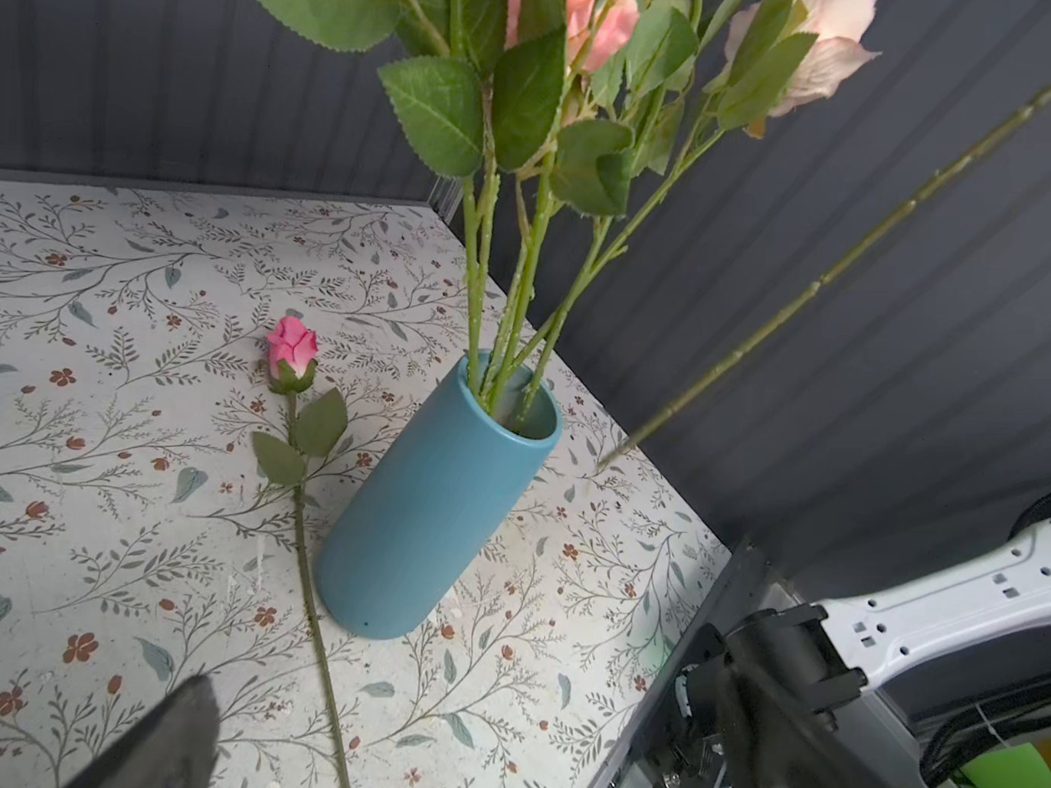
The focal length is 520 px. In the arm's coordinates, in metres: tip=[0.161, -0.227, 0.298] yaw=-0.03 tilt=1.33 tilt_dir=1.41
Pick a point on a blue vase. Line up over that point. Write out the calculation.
Blue vase: pixel (432, 504)
Where the gripper would land: below the image
Offset right in the image: about 0.046 m
Offset up in the image: about 0.151 m
Image right, in the arm's axes = (cos(yaw), sin(yaw)) = (cos(-0.03), sin(-0.03)) = (1.000, -0.030)
Image up, in the arm's axes = (-sin(yaw), cos(yaw)) = (0.030, 1.000)
Move = offset right * image right + offset up * image up = 0.046 * (1.000, -0.030) + 0.151 * (0.030, 1.000) = (0.051, 0.150) m
Target = tip + move = (0.161, -0.227) + (0.051, 0.150) = (0.212, -0.077) m
Distance to move = sqrt(0.051^2 + 0.150^2) = 0.158 m
Lined up to begin with (within 0.02 m)? 0.158 >= 0.02, so no
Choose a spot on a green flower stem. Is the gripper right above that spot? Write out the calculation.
Green flower stem: pixel (299, 500)
Where the gripper would land: below the image
Offset right in the image: about -0.013 m
Offset up in the image: about 0.234 m
Image right, in the arm's axes = (cos(yaw), sin(yaw)) = (cos(-0.03), sin(-0.03)) = (1.000, -0.030)
Image up, in the arm's axes = (-sin(yaw), cos(yaw)) = (0.030, 1.000)
Move = offset right * image right + offset up * image up = -0.013 * (1.000, -0.030) + 0.234 * (0.030, 1.000) = (-0.006, 0.234) m
Target = tip + move = (0.161, -0.227) + (-0.006, 0.234) = (0.155, 0.007) m
Distance to move = sqrt((-0.006)^2 + 0.234^2) = 0.234 m
Lined up (within 0.02 m)? 0.234 >= 0.02, so no
